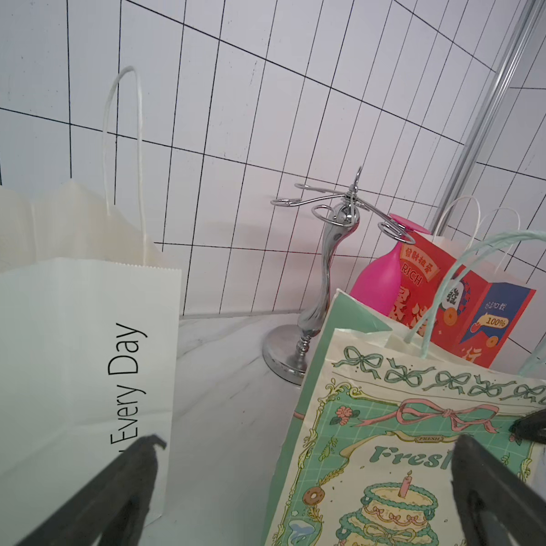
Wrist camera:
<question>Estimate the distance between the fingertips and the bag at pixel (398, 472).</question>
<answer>16.9 centimeters</answer>
